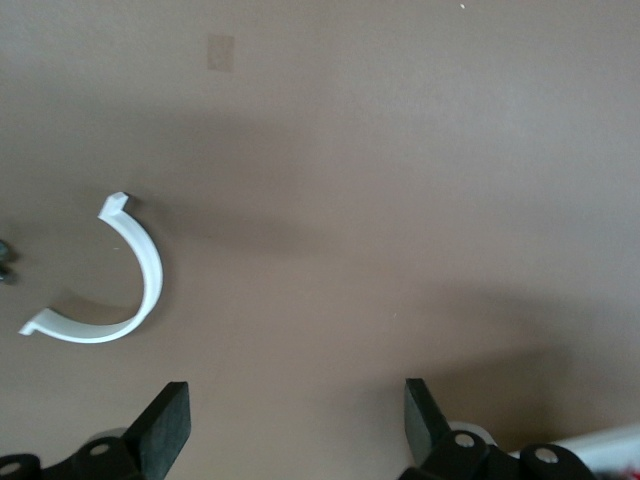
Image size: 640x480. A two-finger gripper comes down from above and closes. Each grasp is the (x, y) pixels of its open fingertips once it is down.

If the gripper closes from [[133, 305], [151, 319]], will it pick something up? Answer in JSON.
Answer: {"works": true}

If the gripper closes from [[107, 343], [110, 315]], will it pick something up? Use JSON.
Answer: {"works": true}

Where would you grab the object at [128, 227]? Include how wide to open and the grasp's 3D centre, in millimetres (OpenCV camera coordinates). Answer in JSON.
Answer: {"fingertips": [[133, 301], [158, 317]], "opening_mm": 31, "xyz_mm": [-196, 72, 426]}

